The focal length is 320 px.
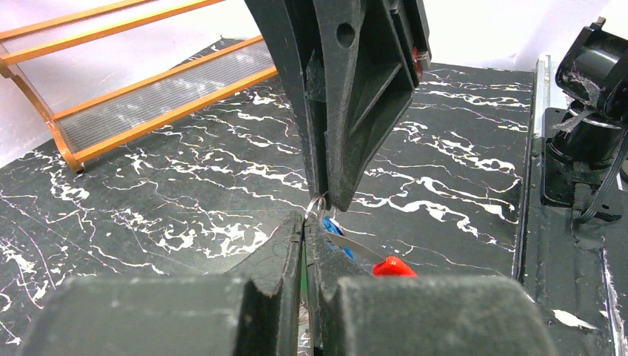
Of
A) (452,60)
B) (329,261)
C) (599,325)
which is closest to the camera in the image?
(329,261)

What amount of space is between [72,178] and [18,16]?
339 mm

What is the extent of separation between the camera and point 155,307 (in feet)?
0.103

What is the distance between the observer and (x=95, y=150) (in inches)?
18.27

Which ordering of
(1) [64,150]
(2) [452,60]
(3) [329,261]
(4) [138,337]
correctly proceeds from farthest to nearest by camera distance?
(2) [452,60] → (1) [64,150] → (3) [329,261] → (4) [138,337]

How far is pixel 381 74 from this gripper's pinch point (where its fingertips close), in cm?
8.3

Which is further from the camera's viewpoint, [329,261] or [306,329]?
[306,329]

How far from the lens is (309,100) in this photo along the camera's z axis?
0.149 metres

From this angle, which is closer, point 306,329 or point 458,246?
point 306,329

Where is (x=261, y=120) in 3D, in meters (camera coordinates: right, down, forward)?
(-0.076, -0.099, 0.524)

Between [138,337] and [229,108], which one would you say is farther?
[229,108]

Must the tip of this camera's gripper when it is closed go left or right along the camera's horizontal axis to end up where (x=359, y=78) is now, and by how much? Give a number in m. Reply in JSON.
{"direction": "right", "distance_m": 0.028}

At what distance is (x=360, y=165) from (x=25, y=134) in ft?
2.019

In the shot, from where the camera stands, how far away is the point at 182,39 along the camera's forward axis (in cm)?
74.7

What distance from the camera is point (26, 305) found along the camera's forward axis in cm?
31.6

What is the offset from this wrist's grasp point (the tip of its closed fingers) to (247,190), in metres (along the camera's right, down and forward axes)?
(-0.074, -0.005, 0.257)

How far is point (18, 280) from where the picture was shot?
1.111 feet

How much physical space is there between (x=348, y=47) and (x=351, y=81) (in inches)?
0.56

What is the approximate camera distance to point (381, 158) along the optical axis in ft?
1.403

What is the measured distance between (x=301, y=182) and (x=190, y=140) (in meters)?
0.208

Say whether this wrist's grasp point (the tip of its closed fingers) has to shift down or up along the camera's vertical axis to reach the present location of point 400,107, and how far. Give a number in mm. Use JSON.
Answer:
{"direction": "up", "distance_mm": 58}

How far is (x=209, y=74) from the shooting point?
2.155 feet

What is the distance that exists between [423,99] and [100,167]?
514 mm

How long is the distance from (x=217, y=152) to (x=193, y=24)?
466mm

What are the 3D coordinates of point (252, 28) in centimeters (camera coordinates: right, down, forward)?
(-13.7, -37.7, 78.8)

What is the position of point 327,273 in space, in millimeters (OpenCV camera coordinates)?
(5, 23, 78)

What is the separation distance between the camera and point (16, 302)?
320 mm
